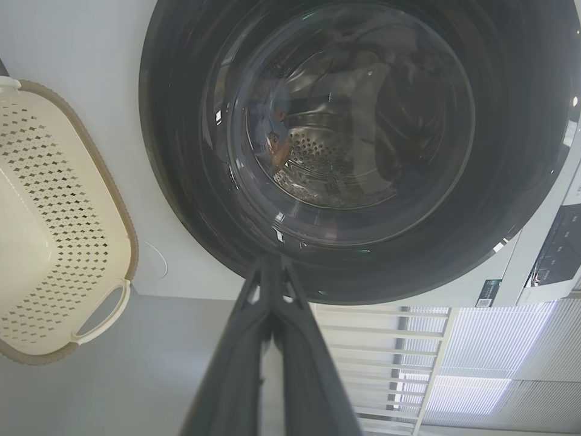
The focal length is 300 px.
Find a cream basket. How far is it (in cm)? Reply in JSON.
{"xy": [14, 240], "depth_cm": 42.0}
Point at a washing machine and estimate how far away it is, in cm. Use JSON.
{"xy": [388, 140], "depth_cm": 38.3}
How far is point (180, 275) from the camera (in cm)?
55.6
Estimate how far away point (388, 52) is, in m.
0.32
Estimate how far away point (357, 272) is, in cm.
42.3
